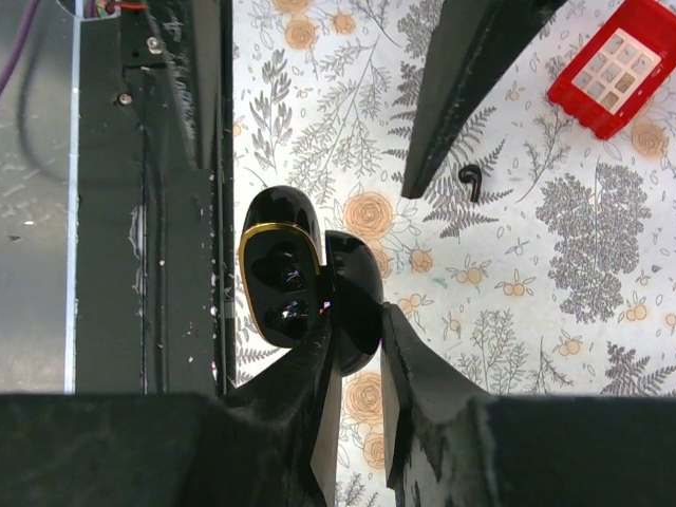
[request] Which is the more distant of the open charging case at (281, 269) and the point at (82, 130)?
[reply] The point at (82, 130).
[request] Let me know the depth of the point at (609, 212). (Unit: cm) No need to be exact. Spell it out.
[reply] Thirty-six centimetres.
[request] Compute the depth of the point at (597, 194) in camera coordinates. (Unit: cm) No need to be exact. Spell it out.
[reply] Thirty-six centimetres.
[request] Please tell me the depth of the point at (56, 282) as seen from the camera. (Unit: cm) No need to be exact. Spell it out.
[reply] Forty centimetres.
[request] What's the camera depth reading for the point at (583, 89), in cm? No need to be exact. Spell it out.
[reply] Thirty-seven centimetres.
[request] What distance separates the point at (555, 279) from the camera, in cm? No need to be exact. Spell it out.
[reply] Thirty-five centimetres.
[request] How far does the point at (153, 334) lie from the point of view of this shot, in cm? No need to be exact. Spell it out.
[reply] Thirty-nine centimetres.
